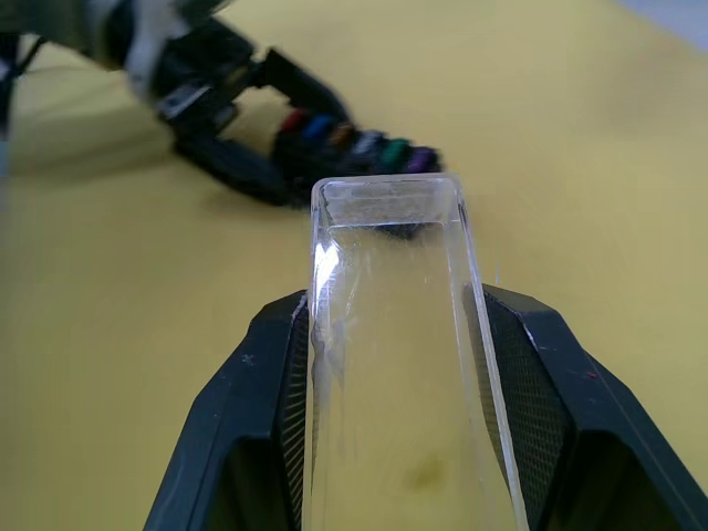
Input: What's the camera depth reading for the point at (493,381)?
1. 8.0 centimetres
2. 15.2 centimetres
Output: 1. 8.0 centimetres
Input: What's the camera depth reading for the point at (443,210)?
1. 95.8 centimetres
2. 23.3 centimetres
3. 11.5 centimetres
4. 47.2 centimetres
Output: 3. 11.5 centimetres
Input: What's the camera depth reading for the point at (385,152)?
1. 39.9 centimetres
2. 70.5 centimetres
3. 22.6 centimetres
4. 12.8 centimetres
Output: 3. 22.6 centimetres
Input: What's the camera depth reading for the point at (298,451)?
1. 12.9 centimetres
2. 24.2 centimetres
3. 3.7 centimetres
4. 6.9 centimetres
Output: 4. 6.9 centimetres
